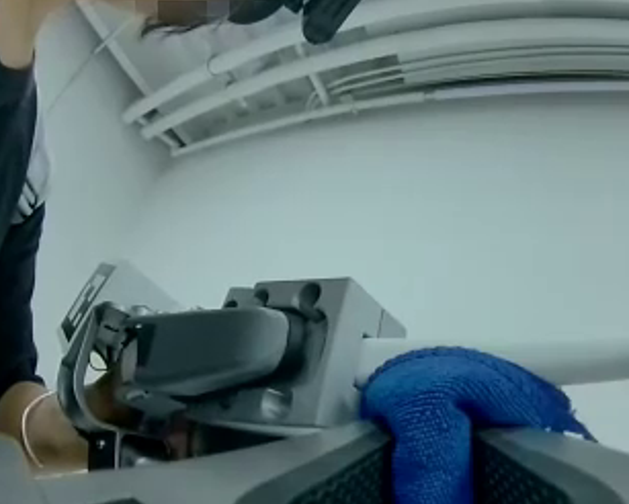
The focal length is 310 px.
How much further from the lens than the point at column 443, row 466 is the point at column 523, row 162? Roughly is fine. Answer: roughly 3ft
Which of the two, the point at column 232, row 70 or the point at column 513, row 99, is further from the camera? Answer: the point at column 232, row 70
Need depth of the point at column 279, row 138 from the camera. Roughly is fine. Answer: roughly 6ft
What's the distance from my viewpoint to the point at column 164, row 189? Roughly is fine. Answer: roughly 8ft
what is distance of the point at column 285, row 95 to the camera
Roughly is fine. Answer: roughly 7ft
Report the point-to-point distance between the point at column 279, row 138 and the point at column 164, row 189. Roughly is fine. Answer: roughly 3ft
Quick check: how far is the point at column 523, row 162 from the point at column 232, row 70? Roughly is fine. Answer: roughly 5ft
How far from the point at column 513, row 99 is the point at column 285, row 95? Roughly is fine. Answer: roughly 5ft
